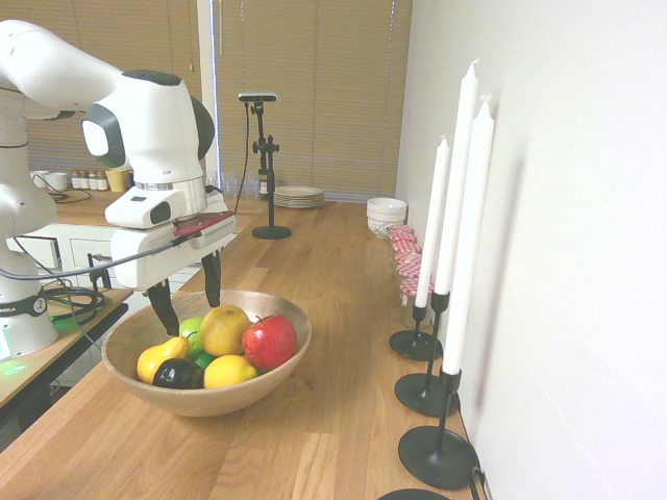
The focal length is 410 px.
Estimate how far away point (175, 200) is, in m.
0.511
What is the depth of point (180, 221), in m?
0.542
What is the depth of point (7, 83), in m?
0.703
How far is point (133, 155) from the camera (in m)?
0.505
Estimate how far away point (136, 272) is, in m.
0.490
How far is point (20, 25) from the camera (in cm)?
64.3
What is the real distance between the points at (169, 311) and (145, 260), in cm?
9.2
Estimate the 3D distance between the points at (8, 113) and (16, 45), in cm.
18.0
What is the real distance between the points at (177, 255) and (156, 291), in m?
0.054
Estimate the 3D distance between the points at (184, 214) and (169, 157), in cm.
7.2
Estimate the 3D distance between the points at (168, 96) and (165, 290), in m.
0.247
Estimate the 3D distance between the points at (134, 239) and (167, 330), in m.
0.165
